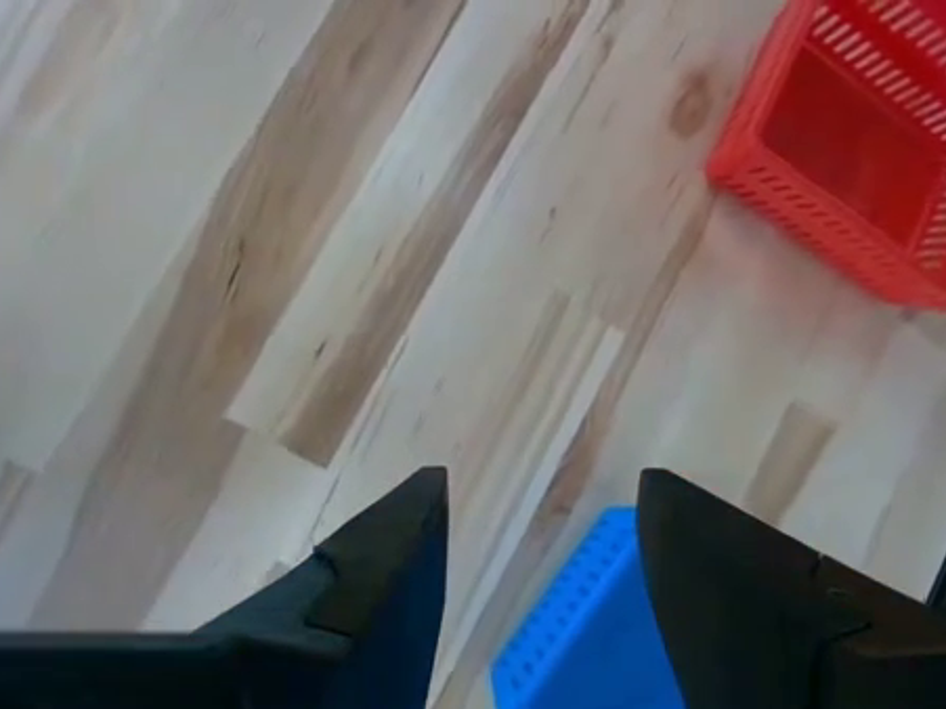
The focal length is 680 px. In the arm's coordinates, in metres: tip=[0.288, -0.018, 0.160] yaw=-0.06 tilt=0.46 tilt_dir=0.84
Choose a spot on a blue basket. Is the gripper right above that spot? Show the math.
Blue basket: pixel (584, 678)
Spot straight below the gripper: (392, 431)
Offset right in the picture ~ 0.087 m
Offset up in the picture ~ -0.114 m
Picture right, in the arm's axes = (cos(yaw), sin(yaw)) = (cos(-0.06), sin(-0.06)) = (0.998, -0.060)
Picture up, in the arm's axes = (-sin(yaw), cos(yaw)) = (0.060, 0.998)
Move = offset right * picture right + offset up * picture up = 0.087 * (0.998, -0.060) + (-0.114) * (0.060, 0.998) = (0.080, -0.119) m
Target = tip + move = (0.288, -0.018) + (0.080, -0.119) = (0.368, -0.137) m
Length of the move = sqrt(0.080**2 + (-0.119)**2) = 0.143 m
Lined up (within 0.02 m)? 0.143 >= 0.02, so no
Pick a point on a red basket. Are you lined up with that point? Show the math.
Red basket: pixel (900, 137)
Spot straight below the gripper: (392, 431)
Offset right in the picture ~ 0.264 m
Offset up in the picture ~ 0.148 m
Picture right, in the arm's axes = (cos(yaw), sin(yaw)) = (cos(-0.06), sin(-0.06)) = (0.998, -0.060)
Picture up, in the arm's axes = (-sin(yaw), cos(yaw)) = (0.060, 0.998)
Move = offset right * picture right + offset up * picture up = 0.264 * (0.998, -0.060) + 0.148 * (0.060, 0.998) = (0.272, 0.132) m
Target = tip + move = (0.288, -0.018) + (0.272, 0.132) = (0.560, 0.114) m
Length of the move = sqrt(0.272**2 + 0.132**2) = 0.302 m
Lined up (within 0.02 m)? 0.302 >= 0.02, so no
